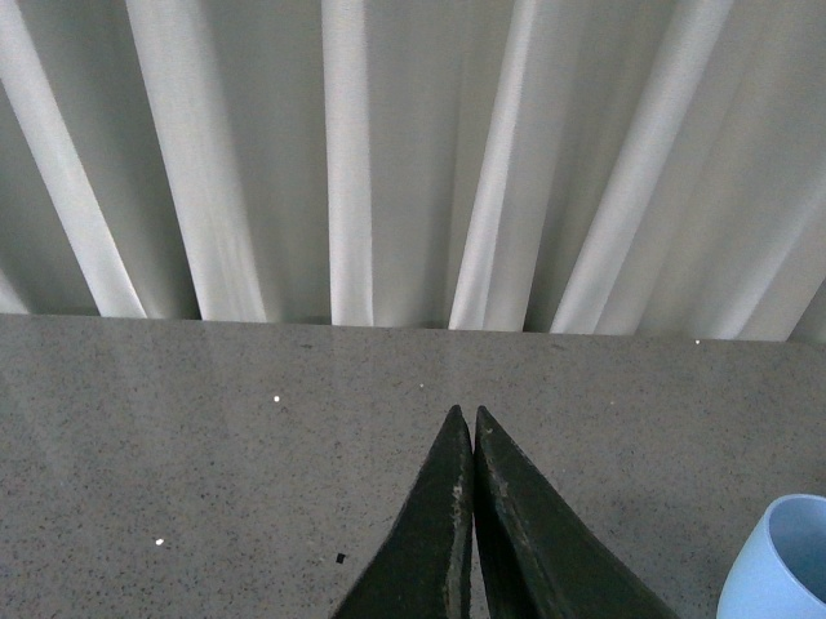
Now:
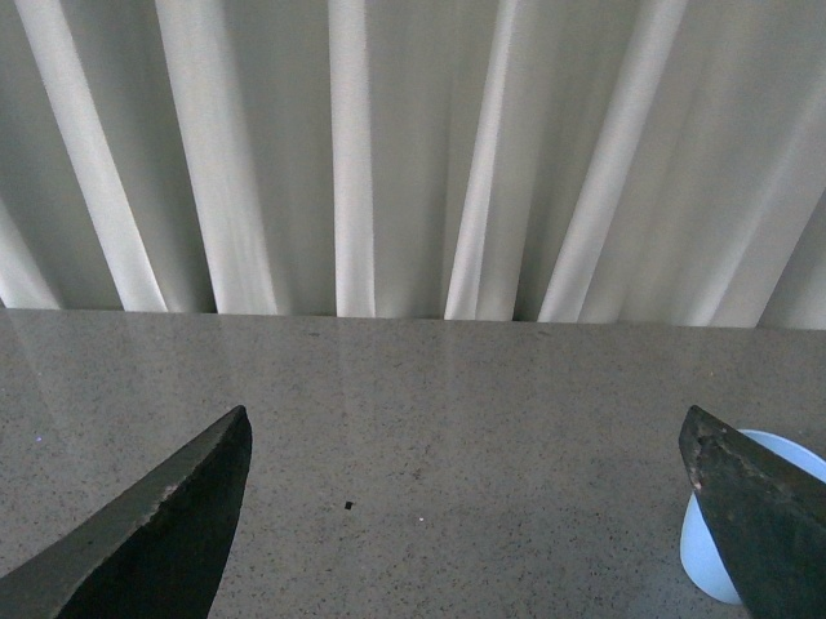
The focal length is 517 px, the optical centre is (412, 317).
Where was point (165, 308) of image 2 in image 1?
[144, 314]
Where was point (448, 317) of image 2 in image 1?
[453, 327]
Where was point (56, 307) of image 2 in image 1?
[24, 311]
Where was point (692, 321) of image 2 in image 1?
[718, 334]
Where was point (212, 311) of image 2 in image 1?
[195, 317]
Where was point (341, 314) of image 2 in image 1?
[336, 322]
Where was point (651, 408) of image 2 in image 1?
[676, 438]
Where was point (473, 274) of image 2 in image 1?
[481, 282]
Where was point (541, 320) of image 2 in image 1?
[554, 331]
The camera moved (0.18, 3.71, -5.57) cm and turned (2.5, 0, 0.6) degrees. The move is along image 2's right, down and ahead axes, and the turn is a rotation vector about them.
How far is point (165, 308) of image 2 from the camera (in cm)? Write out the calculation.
In image 1: (144, 314)
Lens distortion: small
With the camera's turn undone = (144, 314) rotated by (-2.5, 0, -0.6) degrees = (144, 339)
Shift in y = 339 - 308 = 31 px
Pixels from centre = 339 - 317 = 22 px
Depth = (focal length · move down - pixels from centre · move ahead) / shift = (517 · 3.71 - 22 · (-5.57)) / 31 = (1918.07 - (-122.54)) / 31 = 2040.61 / 31 = 65.8 cm
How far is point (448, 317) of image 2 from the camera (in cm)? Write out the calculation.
In image 1: (453, 327)
Lens distortion: small
With the camera's turn undone = (453, 327) rotated by (-2.5, 0, -0.6) degrees = (453, 349)
Shift in y = 349 - 317 = 32 px
Pixels from centre = 349 - 317 = 32 px
Depth = (focal length · move down - pixels from centre · move ahead) / shift = (517 · 3.71 - 32 · (-5.57)) / 32 = (1918.07 - (-178.24)) / 32 = 2096.31 / 32 = 65.5 cm
